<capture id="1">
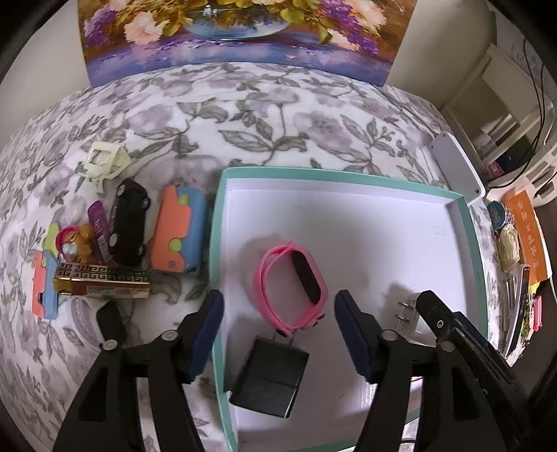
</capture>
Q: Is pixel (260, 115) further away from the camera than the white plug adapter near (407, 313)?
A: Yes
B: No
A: A
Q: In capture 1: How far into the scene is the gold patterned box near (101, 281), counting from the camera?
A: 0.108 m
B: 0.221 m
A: A
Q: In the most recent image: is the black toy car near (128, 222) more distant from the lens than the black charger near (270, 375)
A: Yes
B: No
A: A
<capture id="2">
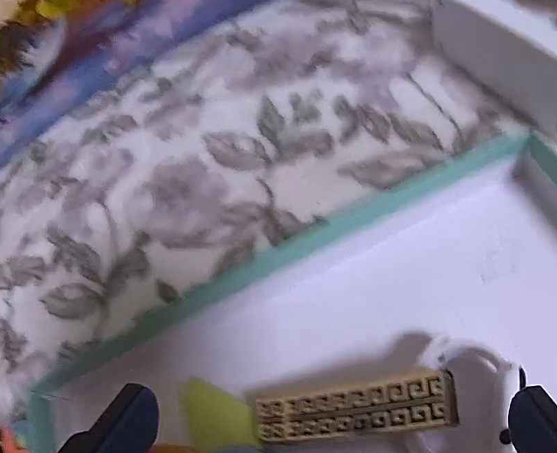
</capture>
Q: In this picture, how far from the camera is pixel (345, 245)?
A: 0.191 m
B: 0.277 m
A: A
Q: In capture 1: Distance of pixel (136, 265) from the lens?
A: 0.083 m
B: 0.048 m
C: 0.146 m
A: C
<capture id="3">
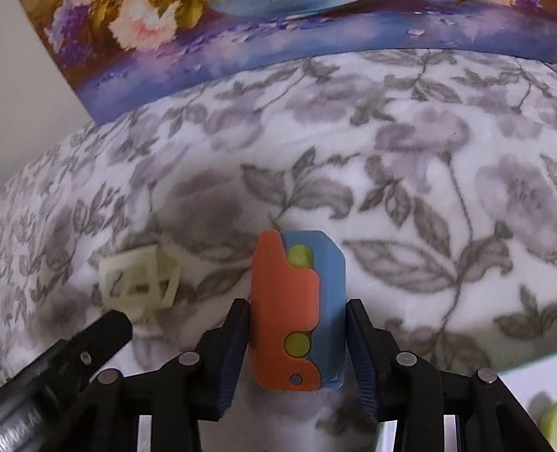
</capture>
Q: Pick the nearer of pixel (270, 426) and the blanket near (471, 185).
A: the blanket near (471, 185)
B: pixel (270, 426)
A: B
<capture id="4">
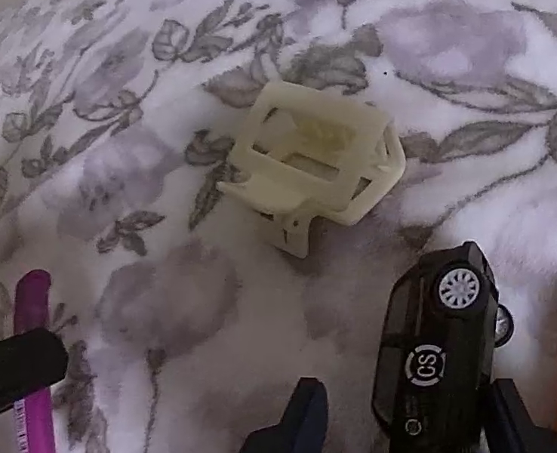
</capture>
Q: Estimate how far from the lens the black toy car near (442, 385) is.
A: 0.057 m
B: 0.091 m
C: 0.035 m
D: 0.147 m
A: B
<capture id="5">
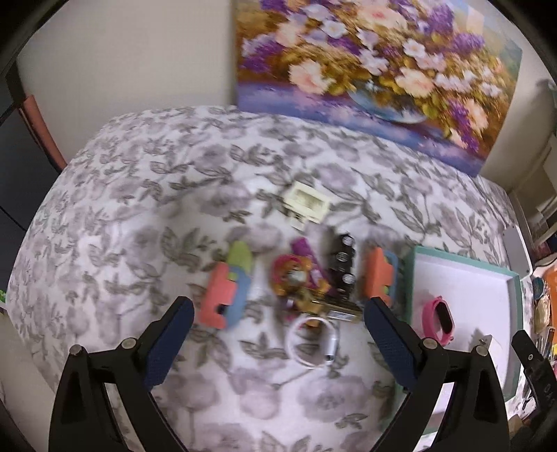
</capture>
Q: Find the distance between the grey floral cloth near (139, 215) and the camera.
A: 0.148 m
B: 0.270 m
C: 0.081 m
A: B
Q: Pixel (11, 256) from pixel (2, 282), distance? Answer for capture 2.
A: 0.024 m
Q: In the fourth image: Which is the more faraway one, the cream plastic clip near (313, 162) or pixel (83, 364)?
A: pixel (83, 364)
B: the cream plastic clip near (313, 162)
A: A
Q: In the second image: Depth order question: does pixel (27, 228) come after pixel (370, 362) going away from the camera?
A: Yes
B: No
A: A
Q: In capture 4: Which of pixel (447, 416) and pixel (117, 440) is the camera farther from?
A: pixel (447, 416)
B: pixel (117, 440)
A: B
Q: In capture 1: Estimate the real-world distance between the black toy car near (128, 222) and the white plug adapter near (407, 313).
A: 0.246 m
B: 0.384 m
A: A
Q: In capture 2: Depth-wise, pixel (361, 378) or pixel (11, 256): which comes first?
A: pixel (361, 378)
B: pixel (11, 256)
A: A
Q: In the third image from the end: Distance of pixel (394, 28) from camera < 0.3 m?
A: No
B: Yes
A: B
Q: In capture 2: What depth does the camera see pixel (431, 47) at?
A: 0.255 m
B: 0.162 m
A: A
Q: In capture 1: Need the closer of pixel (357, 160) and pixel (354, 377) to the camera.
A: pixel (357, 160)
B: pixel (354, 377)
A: B
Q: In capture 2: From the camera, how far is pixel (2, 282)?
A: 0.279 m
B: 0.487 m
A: A
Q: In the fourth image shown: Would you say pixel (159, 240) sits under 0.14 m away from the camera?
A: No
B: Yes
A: A
